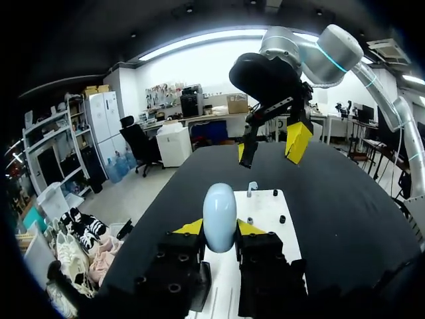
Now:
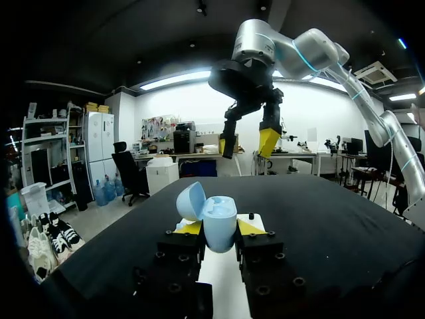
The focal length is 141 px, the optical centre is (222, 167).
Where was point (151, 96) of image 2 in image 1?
[152, 64]
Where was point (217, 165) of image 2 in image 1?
[227, 125]
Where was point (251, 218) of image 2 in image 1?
[275, 194]
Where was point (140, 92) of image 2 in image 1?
[139, 64]
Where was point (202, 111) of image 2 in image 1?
[207, 73]
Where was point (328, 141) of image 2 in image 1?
[339, 104]
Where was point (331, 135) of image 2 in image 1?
[342, 99]
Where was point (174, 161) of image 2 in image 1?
[184, 125]
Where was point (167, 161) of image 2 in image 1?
[177, 127]
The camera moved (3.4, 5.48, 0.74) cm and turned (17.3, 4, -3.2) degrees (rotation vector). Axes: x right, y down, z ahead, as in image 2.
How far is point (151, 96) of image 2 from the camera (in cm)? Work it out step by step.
Same point in image 1: (152, 64)
Lens distortion: too large to triangulate
Depth: about 309.2 cm
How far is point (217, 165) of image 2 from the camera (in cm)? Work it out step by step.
Same point in image 1: (227, 125)
Lens distortion: small
Without the rotation = (227, 125) rotated by (-17.3, -4, 3.2) degrees = (218, 169)
Disparity in y = 169 - 165 = 4 px, too small to triangulate
Depth: about 302.1 cm
